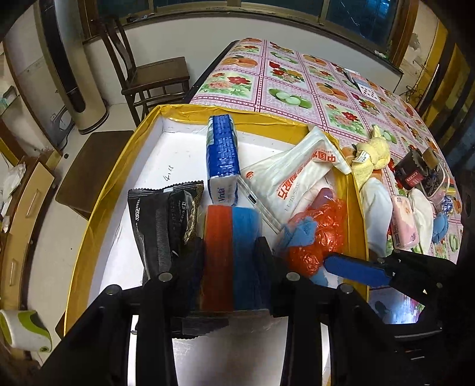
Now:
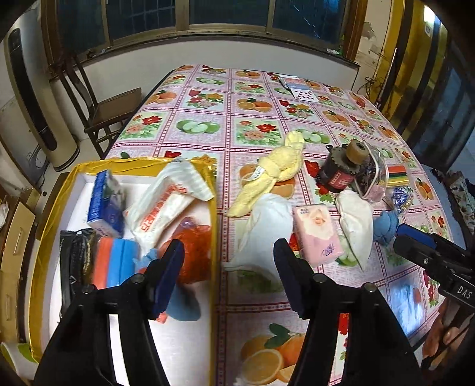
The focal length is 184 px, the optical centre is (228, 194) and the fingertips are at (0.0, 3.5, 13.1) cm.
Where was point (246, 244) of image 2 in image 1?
[369, 223]
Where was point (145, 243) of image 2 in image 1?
[282, 213]
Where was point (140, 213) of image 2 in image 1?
[283, 176]
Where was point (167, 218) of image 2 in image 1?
[304, 186]
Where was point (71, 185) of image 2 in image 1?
[147, 131]
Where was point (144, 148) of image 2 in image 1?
[239, 106]
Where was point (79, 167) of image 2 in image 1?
[162, 109]
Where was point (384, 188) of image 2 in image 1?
[444, 193]
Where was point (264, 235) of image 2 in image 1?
[379, 217]
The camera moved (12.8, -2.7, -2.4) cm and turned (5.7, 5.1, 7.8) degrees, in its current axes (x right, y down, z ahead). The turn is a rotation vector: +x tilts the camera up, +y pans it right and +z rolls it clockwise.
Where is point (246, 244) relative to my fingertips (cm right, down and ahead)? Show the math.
Same point in image 1: (369, 223)
Lens distortion: too large to triangulate
Depth by eye ≈ 19.5 cm
Right of the camera ≈ 2.0 cm
Down from the camera ≈ 5.5 cm
Offset = (right, down, depth) - fingertips = (2.0, 5.5, 19.5) - (0.0, 3.5, 13.1) = (2.0, 2.0, 6.4) cm
Between the fingers? no
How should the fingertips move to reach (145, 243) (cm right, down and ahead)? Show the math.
Same point in image 1: (282, 213)
Lens distortion: too large to triangulate
Depth by eye ≈ 18.2 cm
Right of the camera ≈ -9.1 cm
Down from the camera ≈ 5.3 cm
Offset = (right, down, depth) - fingertips = (-9.1, 5.3, 18.2) - (0.0, 3.5, 13.1) = (-9.1, 1.8, 5.1) cm
Between the fingers? no
